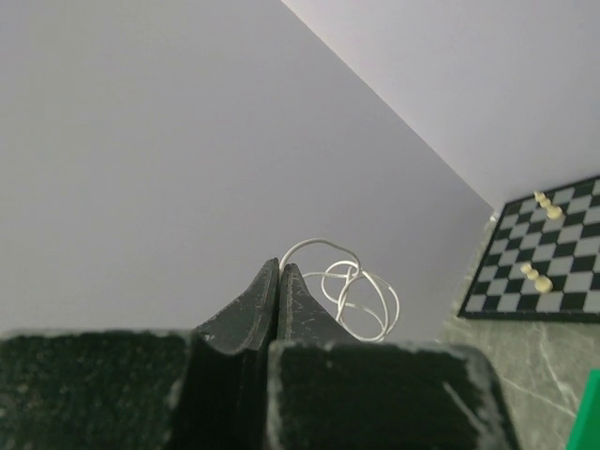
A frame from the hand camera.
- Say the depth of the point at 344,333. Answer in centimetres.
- I'd estimate 7.9 cm.
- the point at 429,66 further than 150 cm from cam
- no
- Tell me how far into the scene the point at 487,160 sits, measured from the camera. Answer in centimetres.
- Approximately 79.6 cm.
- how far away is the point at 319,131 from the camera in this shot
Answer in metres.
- I'd estimate 0.749 m.
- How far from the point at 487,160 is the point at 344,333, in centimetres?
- About 84.0 cm, straight-line.
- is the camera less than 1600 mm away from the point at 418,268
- yes
